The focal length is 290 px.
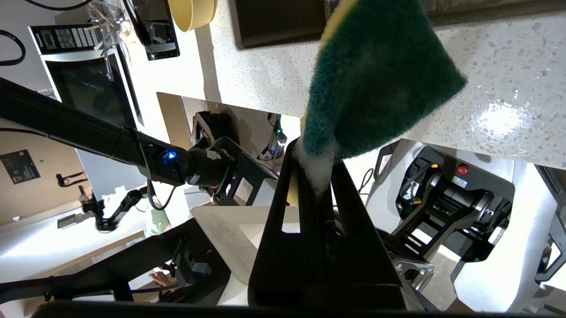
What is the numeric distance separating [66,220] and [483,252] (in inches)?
140.70

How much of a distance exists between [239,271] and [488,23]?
289mm

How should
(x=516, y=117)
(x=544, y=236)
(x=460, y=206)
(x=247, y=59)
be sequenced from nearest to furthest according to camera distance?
1. (x=516, y=117)
2. (x=247, y=59)
3. (x=544, y=236)
4. (x=460, y=206)

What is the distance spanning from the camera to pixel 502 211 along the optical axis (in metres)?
0.891

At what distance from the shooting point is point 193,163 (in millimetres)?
612

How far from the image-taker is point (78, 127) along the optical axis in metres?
0.456

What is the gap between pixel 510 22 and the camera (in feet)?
0.621

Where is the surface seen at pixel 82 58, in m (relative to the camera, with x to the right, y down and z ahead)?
(-0.785, -0.390, 1.102)

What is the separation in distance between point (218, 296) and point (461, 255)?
1054mm

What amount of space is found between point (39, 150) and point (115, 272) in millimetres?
3372

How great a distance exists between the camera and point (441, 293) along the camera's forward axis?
3.482 ft

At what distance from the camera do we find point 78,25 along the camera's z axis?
106.7cm

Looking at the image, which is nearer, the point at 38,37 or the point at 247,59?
the point at 247,59

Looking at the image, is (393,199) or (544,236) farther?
(393,199)

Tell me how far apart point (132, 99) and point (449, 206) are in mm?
1370

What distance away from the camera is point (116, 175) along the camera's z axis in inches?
65.74

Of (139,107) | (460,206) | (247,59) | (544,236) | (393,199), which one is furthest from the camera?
(139,107)

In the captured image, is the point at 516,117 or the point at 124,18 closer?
the point at 516,117

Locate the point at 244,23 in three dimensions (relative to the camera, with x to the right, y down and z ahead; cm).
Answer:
(-6.8, -23.6, 49.4)

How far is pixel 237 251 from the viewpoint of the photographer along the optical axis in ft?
0.993

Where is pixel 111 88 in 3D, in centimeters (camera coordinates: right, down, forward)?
(-75.6, -30.9, 124.3)

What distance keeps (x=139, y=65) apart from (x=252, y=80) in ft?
2.808

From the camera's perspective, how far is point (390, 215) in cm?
111.4
